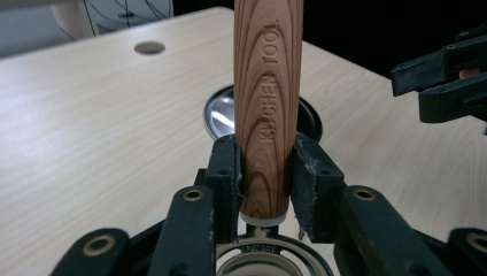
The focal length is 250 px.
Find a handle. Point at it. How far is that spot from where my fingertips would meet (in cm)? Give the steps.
Where the fingertips would meet: at (264, 154), depth ≈ 11.4 cm
Handle: at (267, 108), depth ≈ 8.9 cm
Forward = object depth - fingertip depth = 8.9 - 11.4 = -2.5 cm
Right of the fingertips ≈ -0.1 cm
Down from the fingertips ≈ -1.8 cm
Straight-line distance = √(forward² + right² + down²) = √((-2.5)² + (-0.1)² + (-1.8)²) = 3.1 cm
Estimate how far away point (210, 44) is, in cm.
44.6
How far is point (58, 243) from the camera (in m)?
0.19
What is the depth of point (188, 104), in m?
0.32
